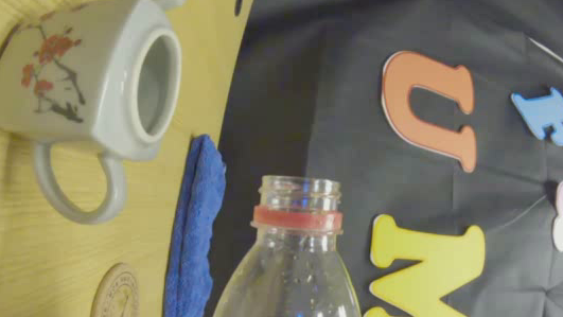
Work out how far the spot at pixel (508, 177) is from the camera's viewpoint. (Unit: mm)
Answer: 808
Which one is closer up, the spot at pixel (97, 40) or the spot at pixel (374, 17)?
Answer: spot at pixel (97, 40)
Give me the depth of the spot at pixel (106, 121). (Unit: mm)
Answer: 104
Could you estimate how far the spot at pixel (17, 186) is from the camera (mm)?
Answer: 137
